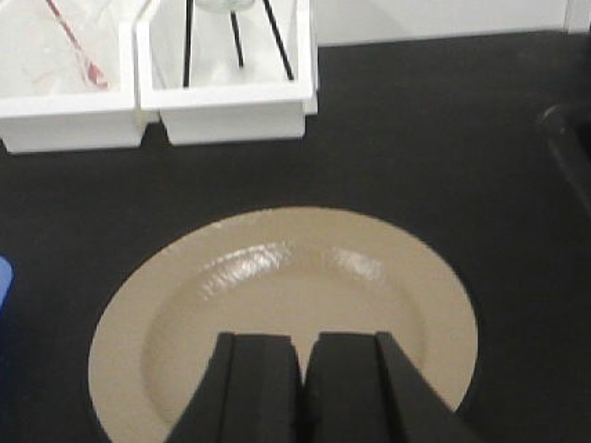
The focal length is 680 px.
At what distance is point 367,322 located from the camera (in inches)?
16.43

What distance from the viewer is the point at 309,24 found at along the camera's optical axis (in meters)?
0.588

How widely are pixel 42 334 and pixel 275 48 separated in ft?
1.310

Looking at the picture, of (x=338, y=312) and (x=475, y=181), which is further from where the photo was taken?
(x=475, y=181)

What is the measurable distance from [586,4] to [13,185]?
603 millimetres

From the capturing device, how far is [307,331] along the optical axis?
0.418m

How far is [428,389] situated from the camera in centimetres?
10.0

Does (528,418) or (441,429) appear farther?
(528,418)

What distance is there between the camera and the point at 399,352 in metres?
0.112

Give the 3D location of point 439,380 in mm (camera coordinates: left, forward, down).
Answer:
(-76, 363, 84)

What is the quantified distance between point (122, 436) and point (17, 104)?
1.227 feet

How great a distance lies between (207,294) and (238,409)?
0.351 m

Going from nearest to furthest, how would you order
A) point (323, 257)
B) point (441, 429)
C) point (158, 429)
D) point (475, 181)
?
point (441, 429)
point (158, 429)
point (323, 257)
point (475, 181)

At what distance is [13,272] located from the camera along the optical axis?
52.6 cm

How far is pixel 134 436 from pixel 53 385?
0.111 meters

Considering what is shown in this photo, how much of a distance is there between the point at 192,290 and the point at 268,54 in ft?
1.239

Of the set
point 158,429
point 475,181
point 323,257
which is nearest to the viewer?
point 158,429

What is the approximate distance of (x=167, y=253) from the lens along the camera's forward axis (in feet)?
1.493

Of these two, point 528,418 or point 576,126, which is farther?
point 576,126

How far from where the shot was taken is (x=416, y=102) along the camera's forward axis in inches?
26.09

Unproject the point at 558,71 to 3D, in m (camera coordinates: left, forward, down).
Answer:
(-0.263, 0.681, -0.151)

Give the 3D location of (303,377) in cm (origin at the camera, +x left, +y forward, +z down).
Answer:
(-0.1, 11.0, 2.5)

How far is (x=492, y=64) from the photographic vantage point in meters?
0.706
